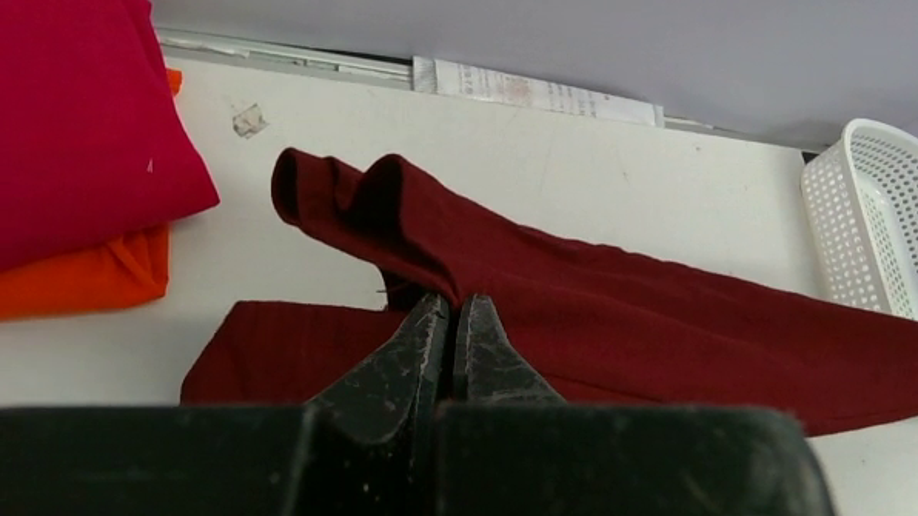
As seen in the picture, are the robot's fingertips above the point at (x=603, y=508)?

Yes.

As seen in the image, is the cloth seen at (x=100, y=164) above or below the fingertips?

The cloth seen at (x=100, y=164) appears above the fingertips in the image.

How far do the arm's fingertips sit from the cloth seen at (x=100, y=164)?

It's 32.0 cm.

